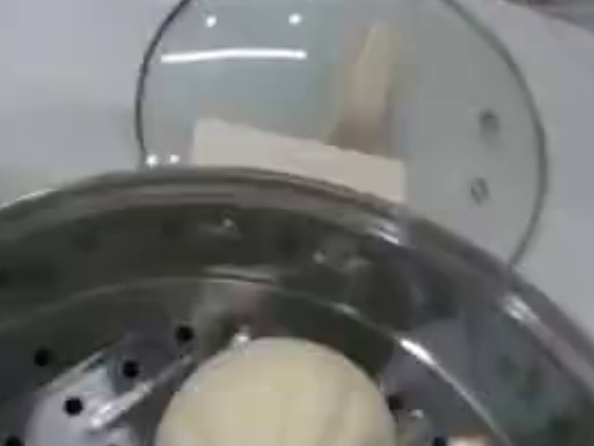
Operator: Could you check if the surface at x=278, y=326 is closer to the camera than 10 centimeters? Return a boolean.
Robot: False
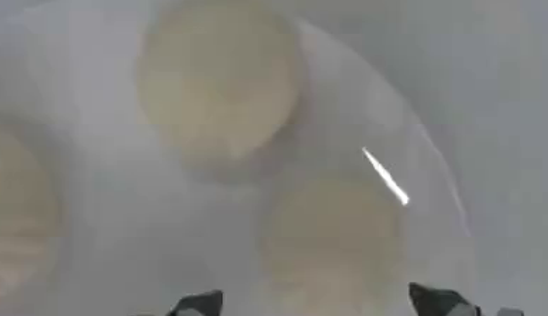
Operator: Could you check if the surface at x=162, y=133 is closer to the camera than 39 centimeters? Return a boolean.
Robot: True
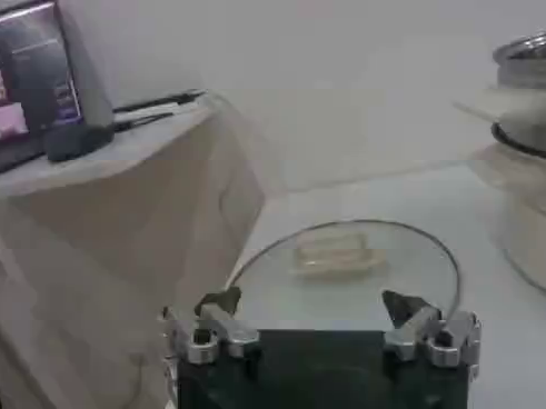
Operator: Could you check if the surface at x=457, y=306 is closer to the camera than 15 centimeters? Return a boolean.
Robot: False
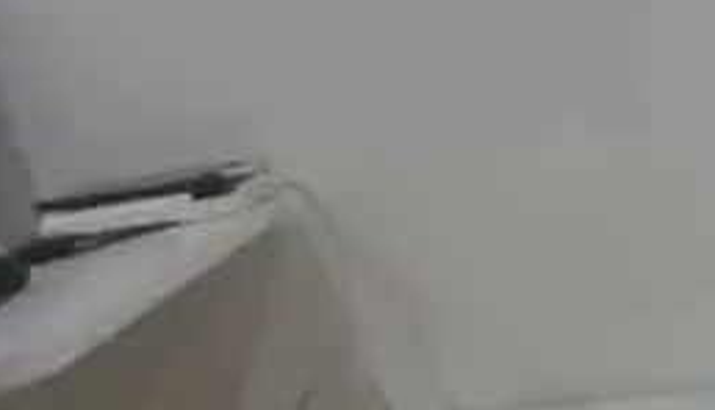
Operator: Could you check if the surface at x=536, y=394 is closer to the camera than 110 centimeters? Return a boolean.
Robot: True
